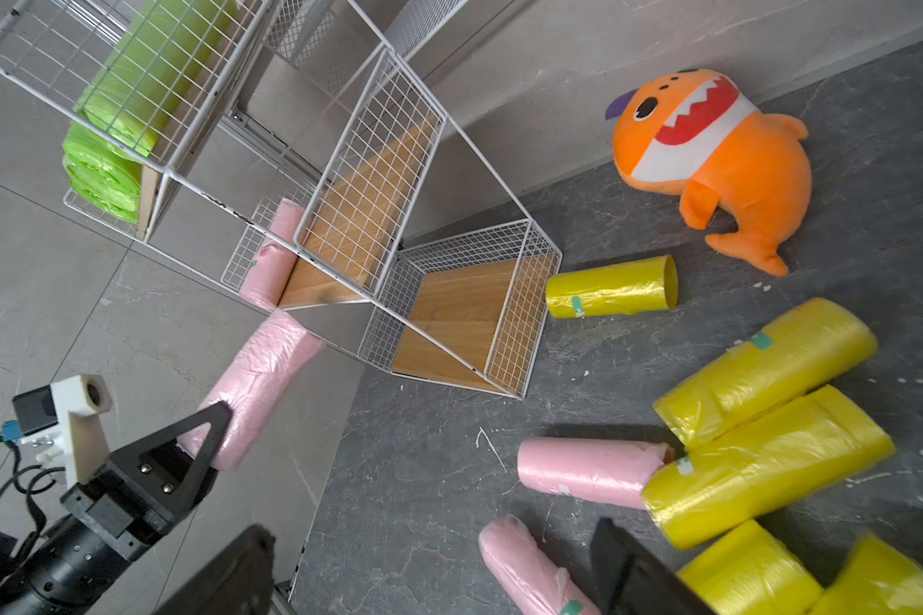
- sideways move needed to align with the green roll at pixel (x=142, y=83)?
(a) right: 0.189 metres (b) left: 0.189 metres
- (b) left: 0.189 metres
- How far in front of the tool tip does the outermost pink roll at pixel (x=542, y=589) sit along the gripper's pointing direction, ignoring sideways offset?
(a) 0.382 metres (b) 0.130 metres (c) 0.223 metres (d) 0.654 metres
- (b) 0.130 metres
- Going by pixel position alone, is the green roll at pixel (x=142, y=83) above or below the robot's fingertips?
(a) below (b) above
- (b) above
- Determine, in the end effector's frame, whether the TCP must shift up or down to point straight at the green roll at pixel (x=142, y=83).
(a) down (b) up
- (b) up
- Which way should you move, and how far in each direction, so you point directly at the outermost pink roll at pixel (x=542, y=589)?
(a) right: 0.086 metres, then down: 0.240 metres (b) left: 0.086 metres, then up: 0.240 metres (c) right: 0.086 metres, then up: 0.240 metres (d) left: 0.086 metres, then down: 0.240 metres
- (a) right: 0.086 metres, then down: 0.240 metres
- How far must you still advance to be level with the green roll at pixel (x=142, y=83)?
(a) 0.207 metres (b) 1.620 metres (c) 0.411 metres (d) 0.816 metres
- (a) 0.207 metres
